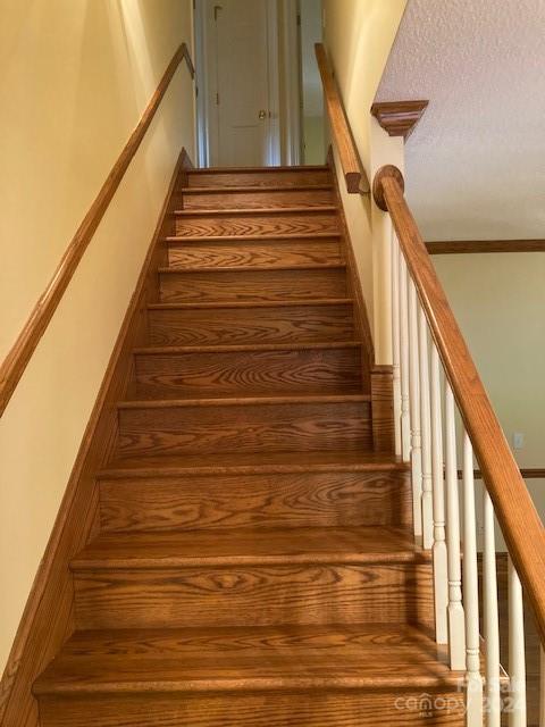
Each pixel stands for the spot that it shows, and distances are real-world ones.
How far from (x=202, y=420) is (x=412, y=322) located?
2.65 ft

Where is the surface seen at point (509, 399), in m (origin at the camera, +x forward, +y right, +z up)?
(3.97, 1.50, -0.23)

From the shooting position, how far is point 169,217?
3.12 meters

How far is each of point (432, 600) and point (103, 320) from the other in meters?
1.27

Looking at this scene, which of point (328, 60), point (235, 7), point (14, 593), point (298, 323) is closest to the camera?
point (14, 593)

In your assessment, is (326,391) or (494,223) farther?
(494,223)

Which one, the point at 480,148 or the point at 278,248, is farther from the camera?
the point at 278,248

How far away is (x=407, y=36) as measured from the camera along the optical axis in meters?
1.52

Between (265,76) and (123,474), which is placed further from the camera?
(265,76)

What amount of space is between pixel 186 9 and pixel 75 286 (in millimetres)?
3083

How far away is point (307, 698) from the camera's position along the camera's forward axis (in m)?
1.34

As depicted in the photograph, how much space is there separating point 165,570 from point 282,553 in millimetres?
297

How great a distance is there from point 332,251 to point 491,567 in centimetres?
207

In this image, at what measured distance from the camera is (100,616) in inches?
61.8

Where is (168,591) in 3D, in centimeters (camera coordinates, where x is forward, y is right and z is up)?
(157, -26, -57)

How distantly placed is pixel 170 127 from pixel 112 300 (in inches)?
62.6

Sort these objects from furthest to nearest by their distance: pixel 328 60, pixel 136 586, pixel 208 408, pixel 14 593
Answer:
pixel 328 60, pixel 208 408, pixel 136 586, pixel 14 593

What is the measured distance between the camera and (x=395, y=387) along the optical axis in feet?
6.26

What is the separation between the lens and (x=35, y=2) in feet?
4.96

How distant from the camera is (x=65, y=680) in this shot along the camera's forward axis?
4.34 feet

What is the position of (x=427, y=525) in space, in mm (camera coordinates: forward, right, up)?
(1588, 393, -410)

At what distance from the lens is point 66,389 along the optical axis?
1.65 meters

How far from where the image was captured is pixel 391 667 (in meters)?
1.35
